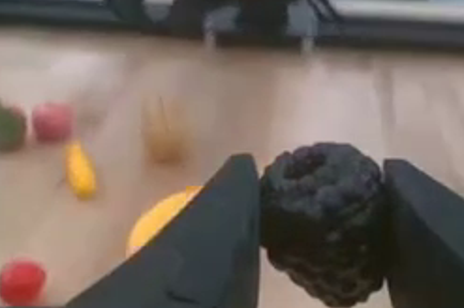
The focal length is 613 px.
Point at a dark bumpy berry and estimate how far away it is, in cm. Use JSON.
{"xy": [322, 222], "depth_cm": 9.4}
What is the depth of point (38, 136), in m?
0.491
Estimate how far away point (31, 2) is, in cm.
73.5
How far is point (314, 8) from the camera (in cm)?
71.9
